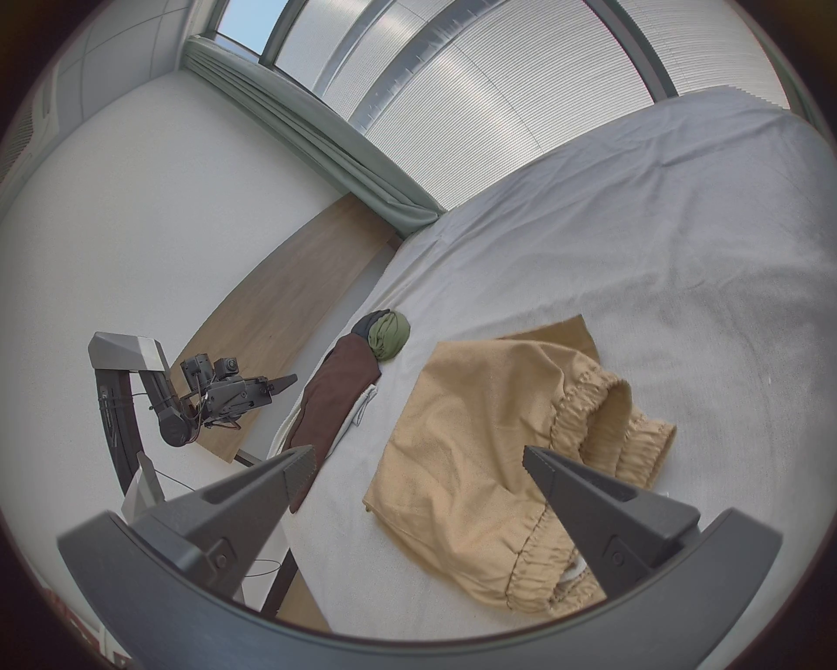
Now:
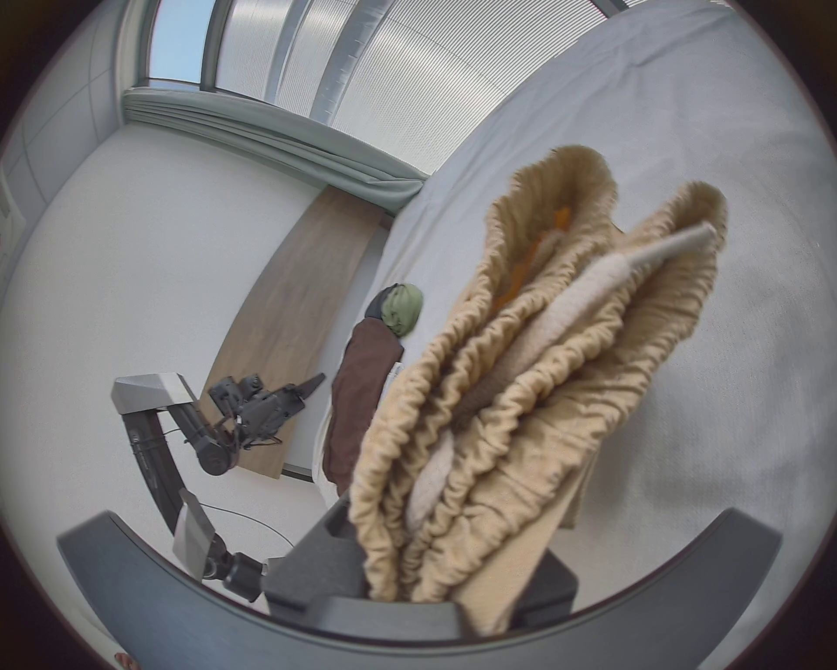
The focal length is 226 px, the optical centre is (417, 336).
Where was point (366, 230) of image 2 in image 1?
[374, 245]
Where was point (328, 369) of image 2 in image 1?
[302, 372]
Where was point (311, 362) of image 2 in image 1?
[288, 359]
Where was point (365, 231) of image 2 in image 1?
[373, 247]
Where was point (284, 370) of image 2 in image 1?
[261, 361]
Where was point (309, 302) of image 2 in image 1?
[302, 301]
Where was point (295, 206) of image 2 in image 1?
[314, 204]
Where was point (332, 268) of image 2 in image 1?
[332, 273]
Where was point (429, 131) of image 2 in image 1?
[456, 169]
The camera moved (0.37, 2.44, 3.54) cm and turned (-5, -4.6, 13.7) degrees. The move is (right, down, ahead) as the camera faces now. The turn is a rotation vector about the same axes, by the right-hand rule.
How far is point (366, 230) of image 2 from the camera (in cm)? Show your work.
Match in image 1: (374, 245)
Lens distortion: small
Corrected for the turn = (374, 245) rotated by (5, 4.6, -13.7) degrees = (368, 234)
Parallax in y = 234 − 230 = 4 px, too small to triangulate
Depth ≈ 120.3 cm
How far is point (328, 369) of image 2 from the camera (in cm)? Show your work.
Match in image 1: (302, 372)
Lens distortion: too large to triangulate
Depth ≈ 93.1 cm
